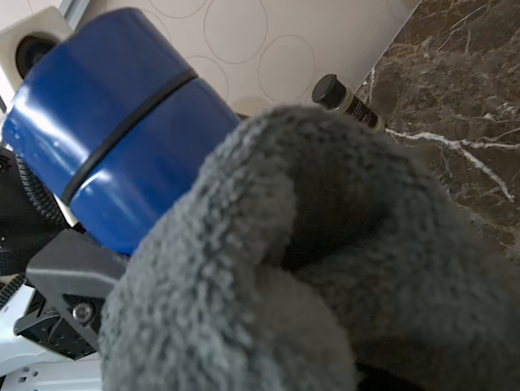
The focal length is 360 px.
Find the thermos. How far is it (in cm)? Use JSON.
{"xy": [118, 129], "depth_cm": 9.8}
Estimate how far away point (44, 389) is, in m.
0.346
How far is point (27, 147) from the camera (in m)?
0.105
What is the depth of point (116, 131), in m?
0.098
